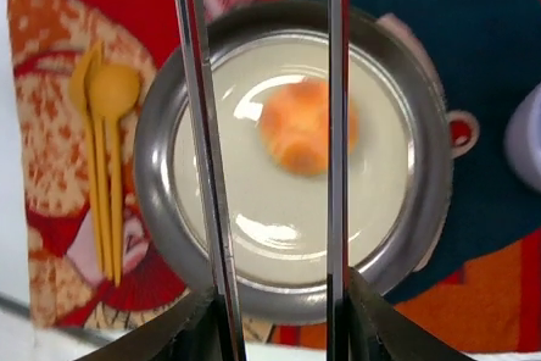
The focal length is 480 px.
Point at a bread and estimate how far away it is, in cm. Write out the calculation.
Location: (294, 116)
Edges: (293, 84), (293, 172)
Size in the image = 172 − 84 = 88 px
True size ≈ 5.7 cm
Distance = focal length × true size ÷ size in the image = 480 × 5.7 ÷ 88 = 31.1 cm
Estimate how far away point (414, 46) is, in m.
0.325
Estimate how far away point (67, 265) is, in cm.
39.8
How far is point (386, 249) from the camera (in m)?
0.333
